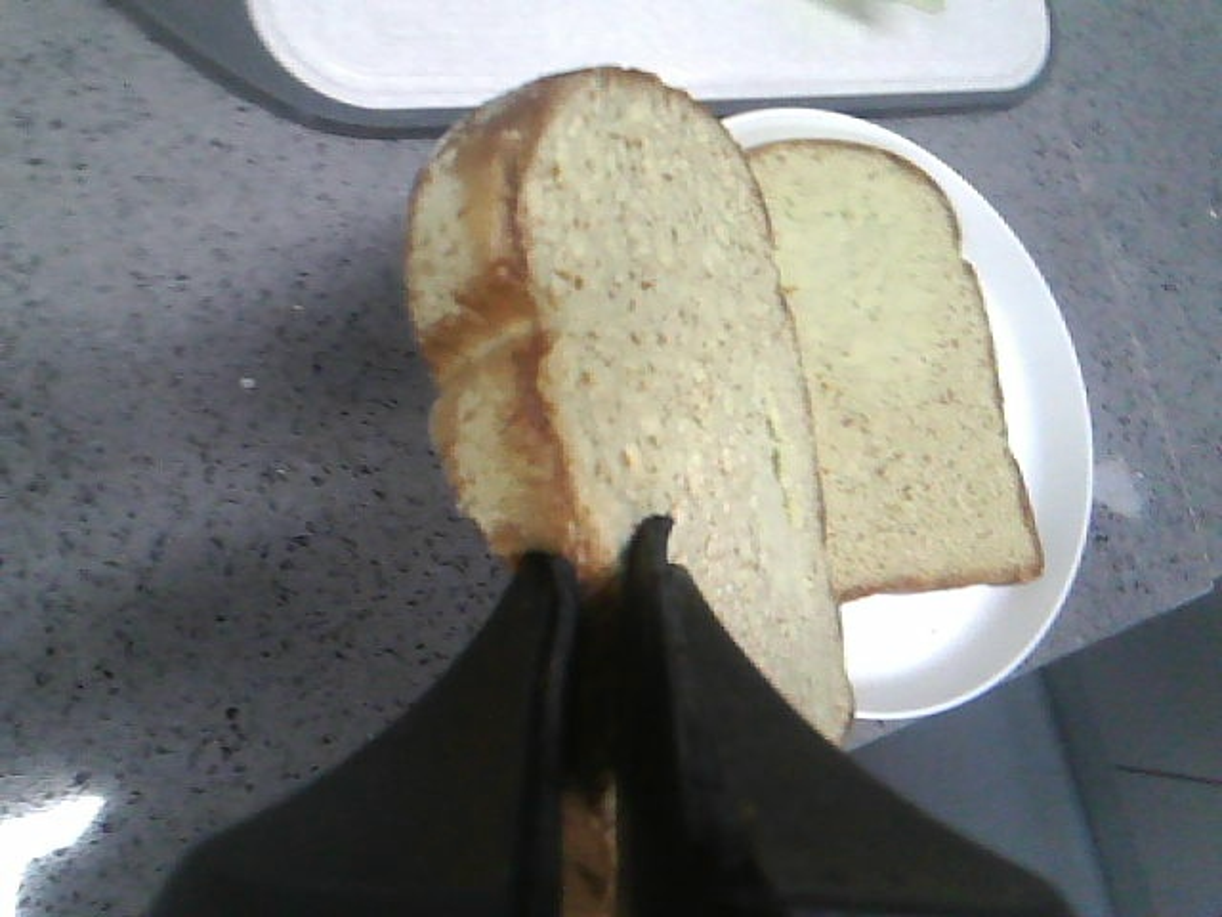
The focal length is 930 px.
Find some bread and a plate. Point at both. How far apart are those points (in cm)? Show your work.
Bread: at (927, 505), depth: about 28.2 cm
Plate: at (927, 650), depth: about 28.5 cm
Offset in the image plane: about 4.4 cm
Depth offset = 28.5 - 28.2 = 0.3 cm
Straight-line distance = sqrt(offset in the image plane^2 + depth offset^2) = sqrt(4.4^2 + 0.3^2) = 4.4 cm
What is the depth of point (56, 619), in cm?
20.6
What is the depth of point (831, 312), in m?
0.28
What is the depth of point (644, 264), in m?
0.13
